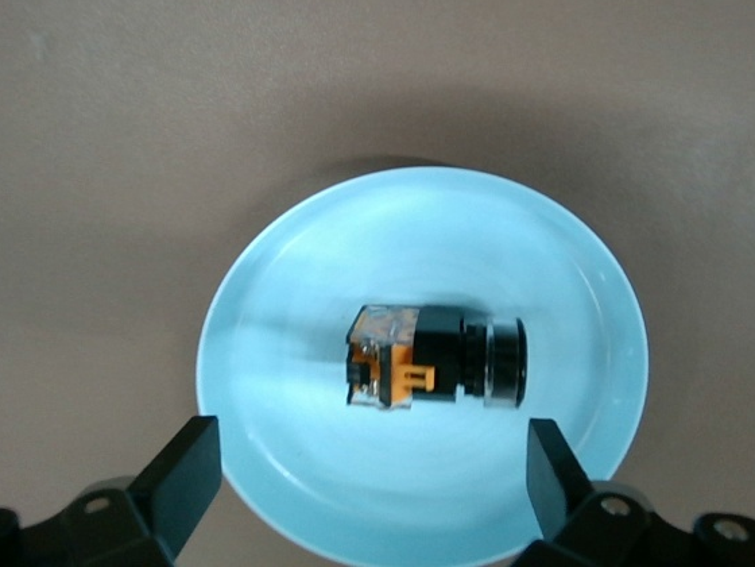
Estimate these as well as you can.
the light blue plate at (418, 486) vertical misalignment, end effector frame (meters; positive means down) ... +0.058
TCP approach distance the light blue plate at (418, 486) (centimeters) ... 7.8
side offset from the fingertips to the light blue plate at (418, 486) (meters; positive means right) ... +0.016
